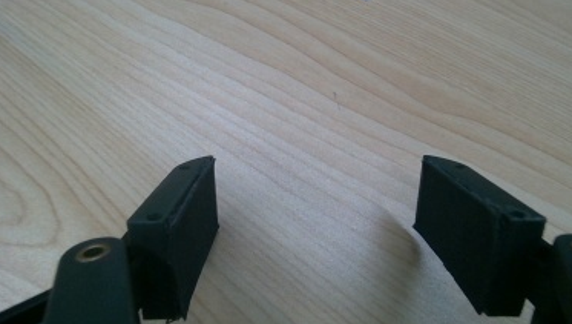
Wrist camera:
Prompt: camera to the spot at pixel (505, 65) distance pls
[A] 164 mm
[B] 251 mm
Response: [A]

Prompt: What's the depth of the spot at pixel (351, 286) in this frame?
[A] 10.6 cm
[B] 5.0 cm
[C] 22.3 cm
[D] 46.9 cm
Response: [A]

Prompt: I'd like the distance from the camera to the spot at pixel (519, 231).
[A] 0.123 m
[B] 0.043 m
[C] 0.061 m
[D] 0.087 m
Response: [C]

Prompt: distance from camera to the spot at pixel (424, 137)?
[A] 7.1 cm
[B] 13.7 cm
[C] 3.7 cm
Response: [B]

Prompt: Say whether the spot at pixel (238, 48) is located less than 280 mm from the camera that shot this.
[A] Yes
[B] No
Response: [A]

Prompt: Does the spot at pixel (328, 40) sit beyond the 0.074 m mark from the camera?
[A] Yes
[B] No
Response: [A]

